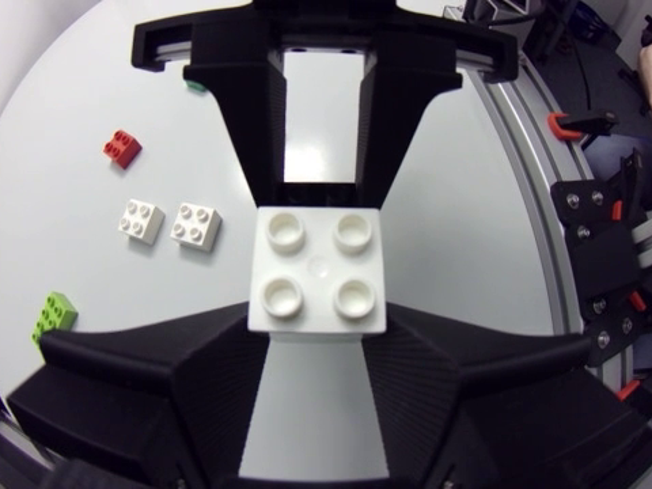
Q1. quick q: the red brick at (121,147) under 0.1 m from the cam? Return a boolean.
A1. False

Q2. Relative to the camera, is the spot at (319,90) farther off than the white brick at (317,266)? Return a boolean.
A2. True

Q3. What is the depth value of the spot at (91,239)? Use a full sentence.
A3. Along the camera's viewing axis, the spot at (91,239) is 0.244 m out.

